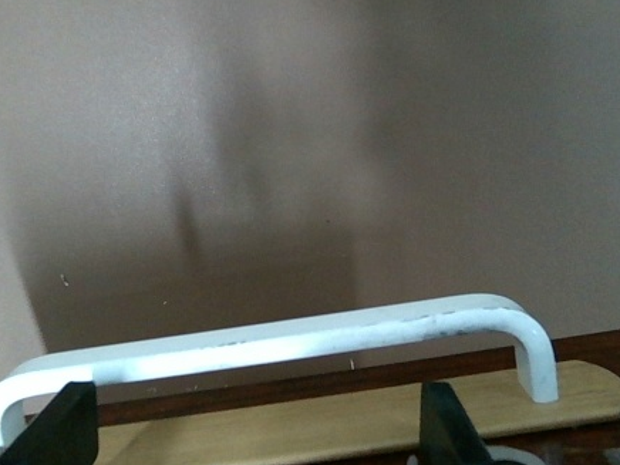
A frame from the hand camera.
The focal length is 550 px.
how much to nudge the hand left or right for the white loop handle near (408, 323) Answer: My estimate is 0.043 metres right.
